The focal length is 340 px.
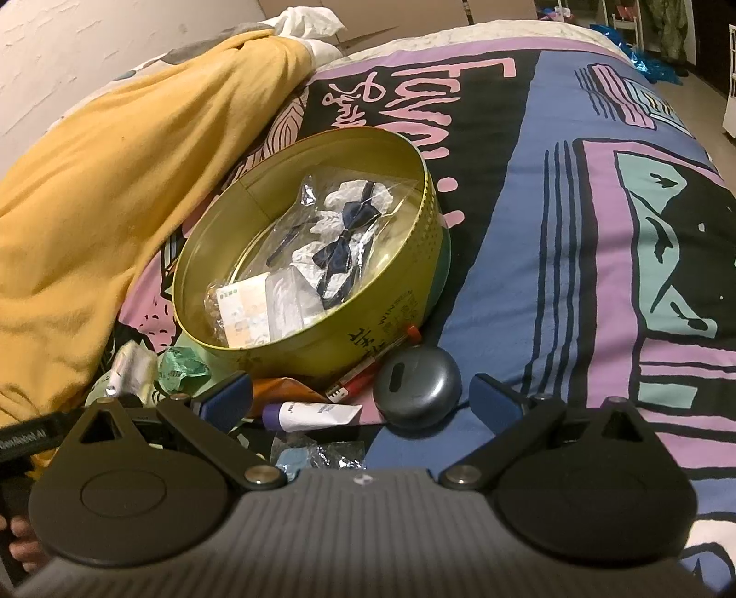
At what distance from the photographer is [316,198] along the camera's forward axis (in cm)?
38.6

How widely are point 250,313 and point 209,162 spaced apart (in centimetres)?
39.5

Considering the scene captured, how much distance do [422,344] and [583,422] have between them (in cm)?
18.9

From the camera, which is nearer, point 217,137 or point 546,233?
point 546,233

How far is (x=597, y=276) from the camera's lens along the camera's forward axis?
220mm

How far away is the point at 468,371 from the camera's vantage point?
0.23m

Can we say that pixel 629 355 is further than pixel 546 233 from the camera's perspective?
No

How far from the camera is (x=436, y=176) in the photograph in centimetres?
36.6

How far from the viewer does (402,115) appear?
0.47 meters

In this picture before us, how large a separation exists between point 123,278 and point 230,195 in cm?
24.6

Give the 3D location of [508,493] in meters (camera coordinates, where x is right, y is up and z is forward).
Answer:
(0.024, -0.033, 0.046)

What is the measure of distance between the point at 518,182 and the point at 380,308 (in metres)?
0.20

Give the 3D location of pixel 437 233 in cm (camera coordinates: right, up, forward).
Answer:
(5.8, 4.6, 26.4)

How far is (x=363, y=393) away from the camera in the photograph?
0.25 meters

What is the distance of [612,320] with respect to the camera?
19.2cm

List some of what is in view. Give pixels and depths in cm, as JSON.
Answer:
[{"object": "yellow blanket", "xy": [115, 183], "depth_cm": 41.4}, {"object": "orange packet", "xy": [285, 389], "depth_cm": 23.9}, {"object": "red pen", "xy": [368, 368], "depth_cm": 24.8}, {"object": "tin", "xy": [391, 317], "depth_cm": 23.9}, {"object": "patterned bedspread", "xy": [574, 229], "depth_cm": 24.5}, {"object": "grey round case", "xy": [416, 389], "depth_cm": 21.2}]

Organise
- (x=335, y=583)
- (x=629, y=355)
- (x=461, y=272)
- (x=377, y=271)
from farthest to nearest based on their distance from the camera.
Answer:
(x=377, y=271) > (x=461, y=272) > (x=629, y=355) > (x=335, y=583)

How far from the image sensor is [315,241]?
36.5cm
